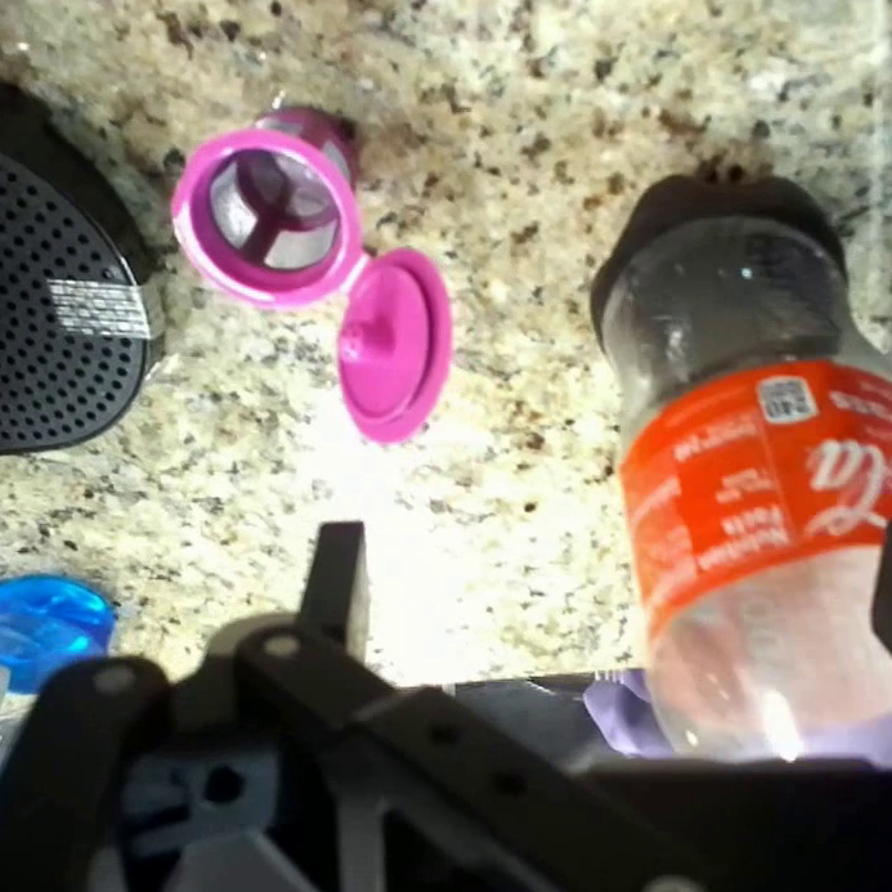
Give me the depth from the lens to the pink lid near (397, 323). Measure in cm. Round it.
25 cm
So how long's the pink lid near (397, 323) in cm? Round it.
5 cm
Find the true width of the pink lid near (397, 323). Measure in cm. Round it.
3 cm
